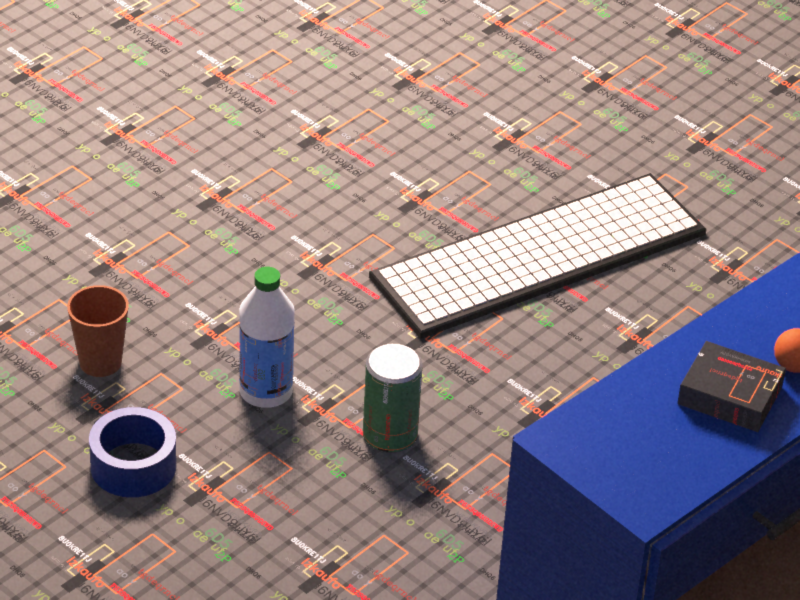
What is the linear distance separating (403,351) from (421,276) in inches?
10.80

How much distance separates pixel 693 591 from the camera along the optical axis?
2.766m

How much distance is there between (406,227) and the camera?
337.9cm

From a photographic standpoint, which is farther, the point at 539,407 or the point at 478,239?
the point at 478,239

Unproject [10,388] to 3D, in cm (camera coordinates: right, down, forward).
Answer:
(-47.0, 10.7, 312.5)

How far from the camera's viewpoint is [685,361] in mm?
2709

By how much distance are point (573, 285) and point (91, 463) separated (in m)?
0.686

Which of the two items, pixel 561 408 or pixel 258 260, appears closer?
pixel 561 408

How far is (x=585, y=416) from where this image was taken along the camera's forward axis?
264.2cm

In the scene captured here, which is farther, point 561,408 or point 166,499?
point 166,499

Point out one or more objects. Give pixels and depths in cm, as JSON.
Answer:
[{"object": "keyboard", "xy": [535, 255], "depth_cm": 332.3}]

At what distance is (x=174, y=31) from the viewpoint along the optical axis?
3.675 meters

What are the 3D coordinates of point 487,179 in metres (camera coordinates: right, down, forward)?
(0.117, -0.161, 3.459)

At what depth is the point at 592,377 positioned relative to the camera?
125.32 inches

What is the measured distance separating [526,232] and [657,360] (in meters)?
0.677

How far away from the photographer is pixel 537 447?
102.58 inches

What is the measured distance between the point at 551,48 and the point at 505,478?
2.812 ft

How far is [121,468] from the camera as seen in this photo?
2969 millimetres
